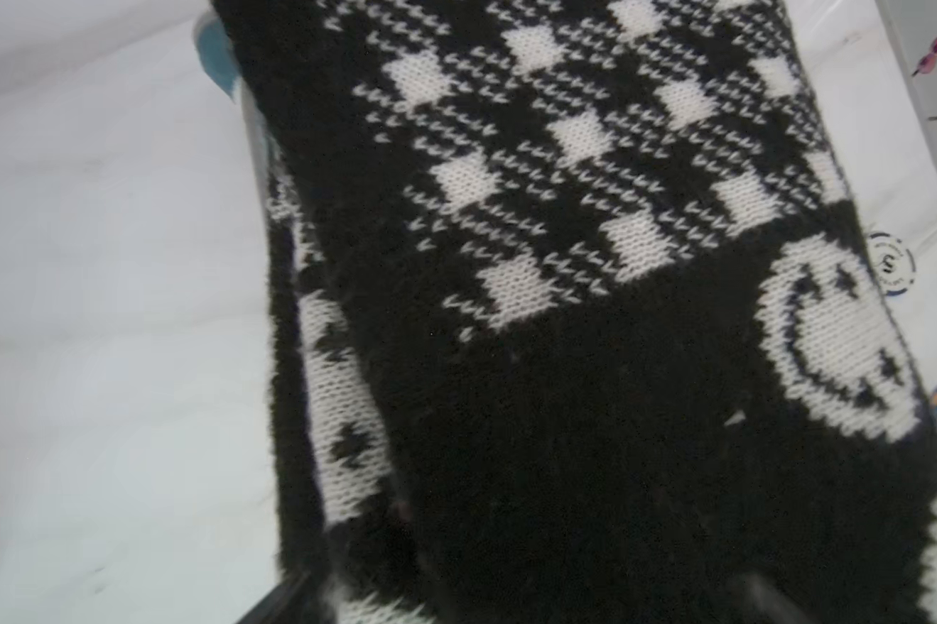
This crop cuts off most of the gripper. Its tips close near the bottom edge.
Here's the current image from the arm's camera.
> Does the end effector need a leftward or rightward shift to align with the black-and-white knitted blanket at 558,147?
right
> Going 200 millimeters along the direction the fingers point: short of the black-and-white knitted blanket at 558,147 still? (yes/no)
No.
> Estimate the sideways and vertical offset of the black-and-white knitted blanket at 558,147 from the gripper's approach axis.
Right 10 millimeters, up 70 millimeters.
